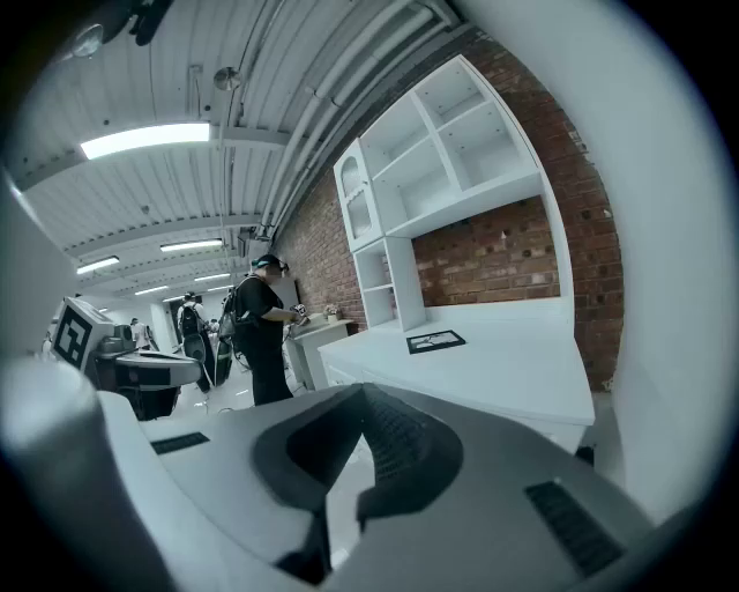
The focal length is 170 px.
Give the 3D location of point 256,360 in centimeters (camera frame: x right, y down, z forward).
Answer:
(-83.0, 46.8, 115.9)

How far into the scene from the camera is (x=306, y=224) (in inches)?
86.95

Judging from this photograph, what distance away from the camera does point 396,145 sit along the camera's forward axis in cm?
90.3

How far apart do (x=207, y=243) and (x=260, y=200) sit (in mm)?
1282

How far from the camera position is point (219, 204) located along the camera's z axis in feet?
6.846

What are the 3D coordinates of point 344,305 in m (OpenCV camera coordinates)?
(-0.231, 0.078, 1.853)

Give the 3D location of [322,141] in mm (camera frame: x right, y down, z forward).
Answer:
(-458, -1656, 1442)

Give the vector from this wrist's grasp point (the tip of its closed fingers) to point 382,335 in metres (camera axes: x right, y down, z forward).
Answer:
(0.093, 0.142, 0.789)

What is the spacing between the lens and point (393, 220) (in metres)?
0.911

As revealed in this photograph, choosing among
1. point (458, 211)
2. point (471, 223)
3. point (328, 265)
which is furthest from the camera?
point (328, 265)

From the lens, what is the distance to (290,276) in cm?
305.1

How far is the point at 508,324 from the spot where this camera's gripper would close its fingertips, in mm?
787

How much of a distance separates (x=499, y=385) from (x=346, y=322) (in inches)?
58.99

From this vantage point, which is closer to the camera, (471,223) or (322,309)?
(471,223)

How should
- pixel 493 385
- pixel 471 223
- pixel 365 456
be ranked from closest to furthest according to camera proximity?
pixel 493 385 → pixel 471 223 → pixel 365 456

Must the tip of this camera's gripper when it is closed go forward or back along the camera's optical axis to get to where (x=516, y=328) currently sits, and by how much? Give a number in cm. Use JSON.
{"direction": "forward", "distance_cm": 43.2}

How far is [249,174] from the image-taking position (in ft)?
5.956

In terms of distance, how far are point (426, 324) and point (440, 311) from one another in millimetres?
115

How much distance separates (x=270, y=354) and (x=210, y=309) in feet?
12.497

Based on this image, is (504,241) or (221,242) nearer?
(504,241)

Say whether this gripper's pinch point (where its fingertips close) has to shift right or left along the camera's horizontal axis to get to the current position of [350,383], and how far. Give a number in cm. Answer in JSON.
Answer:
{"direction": "left", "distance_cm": 5.9}

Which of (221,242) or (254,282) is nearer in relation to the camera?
(254,282)

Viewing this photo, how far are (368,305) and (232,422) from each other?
3.443 feet

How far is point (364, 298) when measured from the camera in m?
1.085

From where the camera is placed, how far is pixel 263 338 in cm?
118.3

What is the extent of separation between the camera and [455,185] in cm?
54.2

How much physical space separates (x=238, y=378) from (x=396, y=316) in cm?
305.4
